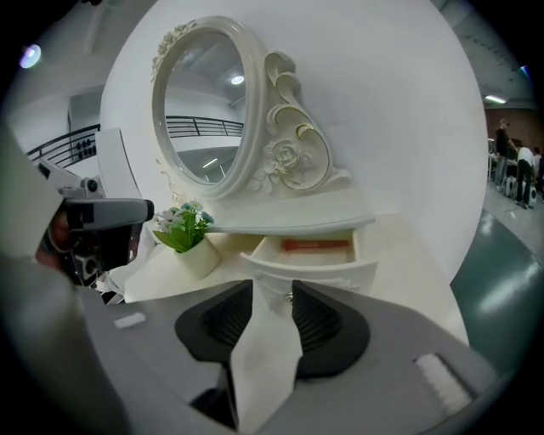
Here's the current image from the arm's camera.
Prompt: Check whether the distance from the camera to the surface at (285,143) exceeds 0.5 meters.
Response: Nope

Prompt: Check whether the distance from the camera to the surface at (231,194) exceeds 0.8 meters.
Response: Nope

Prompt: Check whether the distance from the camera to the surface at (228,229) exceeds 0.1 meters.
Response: Yep

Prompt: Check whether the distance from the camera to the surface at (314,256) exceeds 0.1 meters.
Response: Yep

